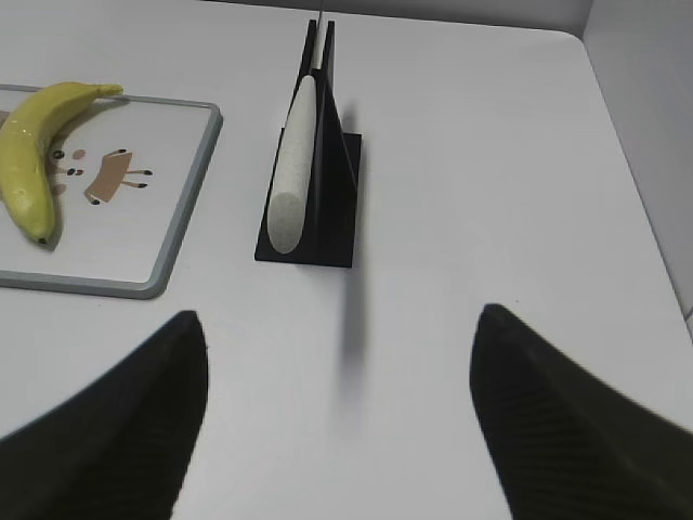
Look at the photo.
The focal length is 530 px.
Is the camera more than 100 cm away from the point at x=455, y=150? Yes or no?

no

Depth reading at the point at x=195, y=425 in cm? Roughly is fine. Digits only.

11

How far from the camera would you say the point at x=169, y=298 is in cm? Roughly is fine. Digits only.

40

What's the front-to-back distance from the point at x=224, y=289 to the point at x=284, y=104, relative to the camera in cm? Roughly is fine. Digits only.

13

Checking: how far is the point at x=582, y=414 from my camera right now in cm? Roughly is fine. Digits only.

8

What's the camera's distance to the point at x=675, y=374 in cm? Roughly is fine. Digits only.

38

